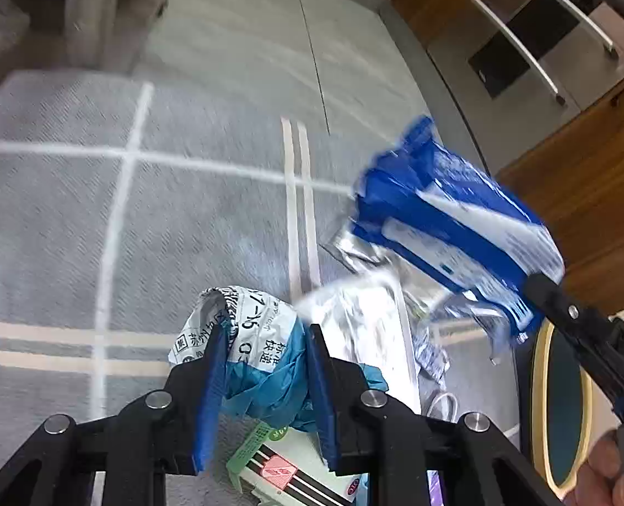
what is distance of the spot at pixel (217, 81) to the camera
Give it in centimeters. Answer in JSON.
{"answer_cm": 58.0}
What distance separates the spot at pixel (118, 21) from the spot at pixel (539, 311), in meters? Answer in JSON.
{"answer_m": 0.628}
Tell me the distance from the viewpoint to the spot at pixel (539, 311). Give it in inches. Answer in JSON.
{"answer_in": 6.8}
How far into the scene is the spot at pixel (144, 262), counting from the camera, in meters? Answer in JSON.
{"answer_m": 0.169}
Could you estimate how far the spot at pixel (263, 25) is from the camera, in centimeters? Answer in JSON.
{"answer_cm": 75.9}
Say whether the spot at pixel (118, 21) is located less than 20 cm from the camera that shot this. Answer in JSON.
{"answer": false}
